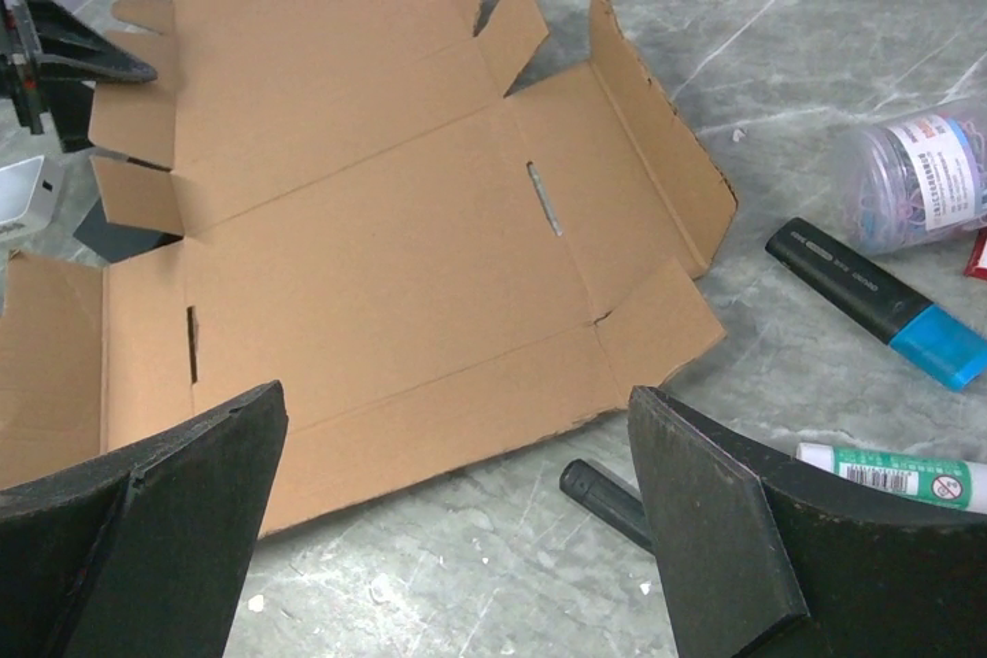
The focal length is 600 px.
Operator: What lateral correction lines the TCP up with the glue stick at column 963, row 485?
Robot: right by 197mm
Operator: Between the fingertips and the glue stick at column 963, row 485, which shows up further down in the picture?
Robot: the glue stick at column 963, row 485
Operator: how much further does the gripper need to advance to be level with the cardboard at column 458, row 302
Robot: 165mm
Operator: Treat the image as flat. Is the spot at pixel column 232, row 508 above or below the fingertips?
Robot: below
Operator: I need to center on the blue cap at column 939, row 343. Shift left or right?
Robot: right
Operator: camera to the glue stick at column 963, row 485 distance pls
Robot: 233mm
